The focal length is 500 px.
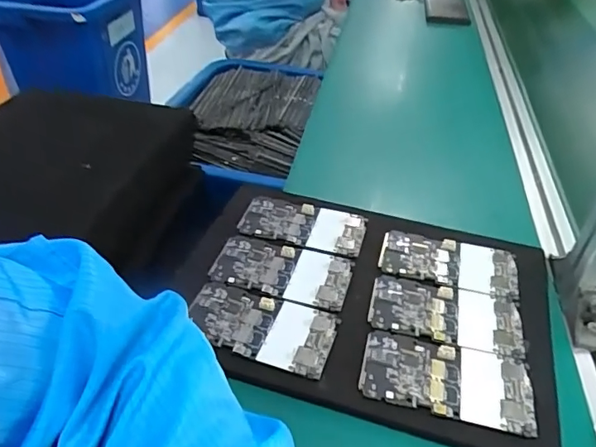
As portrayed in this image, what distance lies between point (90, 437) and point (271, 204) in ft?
1.10

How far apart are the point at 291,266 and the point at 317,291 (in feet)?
0.14

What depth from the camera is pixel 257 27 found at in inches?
51.97

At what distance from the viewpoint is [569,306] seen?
0.47m

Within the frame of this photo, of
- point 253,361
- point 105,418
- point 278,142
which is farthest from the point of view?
point 278,142

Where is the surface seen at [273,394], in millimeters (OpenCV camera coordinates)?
(-20, 138, 398)

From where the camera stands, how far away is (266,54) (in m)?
1.31

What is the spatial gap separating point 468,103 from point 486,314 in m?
1.05

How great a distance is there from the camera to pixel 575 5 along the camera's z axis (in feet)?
5.54

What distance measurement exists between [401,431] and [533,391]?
4.37 inches

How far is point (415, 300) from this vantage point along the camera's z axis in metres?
0.46

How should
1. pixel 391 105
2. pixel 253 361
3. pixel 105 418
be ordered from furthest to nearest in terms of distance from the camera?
pixel 391 105 → pixel 253 361 → pixel 105 418

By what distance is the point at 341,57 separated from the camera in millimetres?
1257

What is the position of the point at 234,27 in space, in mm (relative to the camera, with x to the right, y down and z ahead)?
(-167, -516, 1309)

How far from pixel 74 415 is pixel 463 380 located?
0.29 m

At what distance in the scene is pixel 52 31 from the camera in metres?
1.40

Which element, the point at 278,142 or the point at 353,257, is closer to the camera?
the point at 353,257

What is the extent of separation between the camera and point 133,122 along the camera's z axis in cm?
66.0

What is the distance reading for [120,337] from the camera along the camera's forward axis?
0.927 ft

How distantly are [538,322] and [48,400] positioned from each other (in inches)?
15.42

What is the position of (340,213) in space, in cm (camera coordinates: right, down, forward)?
(4.8, -1.2, 55.7)

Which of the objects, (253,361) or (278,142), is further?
(278,142)

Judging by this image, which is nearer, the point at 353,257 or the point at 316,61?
the point at 353,257
